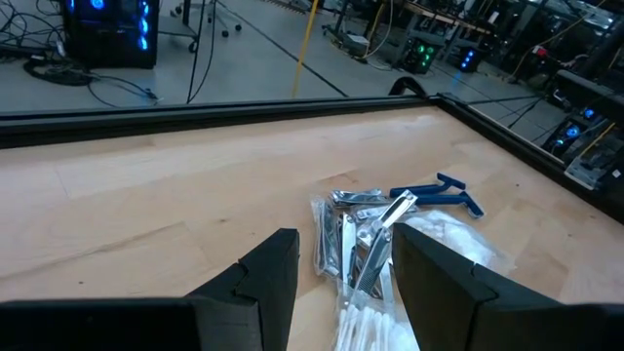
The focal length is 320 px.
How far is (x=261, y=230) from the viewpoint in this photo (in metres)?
0.25

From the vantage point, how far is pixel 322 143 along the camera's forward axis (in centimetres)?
39.6

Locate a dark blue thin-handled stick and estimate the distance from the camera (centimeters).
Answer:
(443, 199), 36.9 centimeters

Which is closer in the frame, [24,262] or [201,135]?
[24,262]

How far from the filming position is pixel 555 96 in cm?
110.7

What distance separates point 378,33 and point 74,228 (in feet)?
14.63

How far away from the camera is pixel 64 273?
0.592 ft

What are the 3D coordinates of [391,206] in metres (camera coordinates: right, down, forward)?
(0.075, 0.027, 0.307)

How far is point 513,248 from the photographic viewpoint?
356mm

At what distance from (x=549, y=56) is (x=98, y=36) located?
5.05 meters

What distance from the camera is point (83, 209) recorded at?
0.708 ft

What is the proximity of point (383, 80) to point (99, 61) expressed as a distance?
8.861ft

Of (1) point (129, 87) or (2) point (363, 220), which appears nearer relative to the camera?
(2) point (363, 220)

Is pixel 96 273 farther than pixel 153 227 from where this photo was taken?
No

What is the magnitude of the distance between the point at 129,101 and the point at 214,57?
103.2cm

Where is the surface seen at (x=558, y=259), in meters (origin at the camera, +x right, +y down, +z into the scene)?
(0.287, 0.096, 0.369)

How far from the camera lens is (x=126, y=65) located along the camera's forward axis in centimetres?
204.1

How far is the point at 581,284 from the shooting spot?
34.4 centimetres
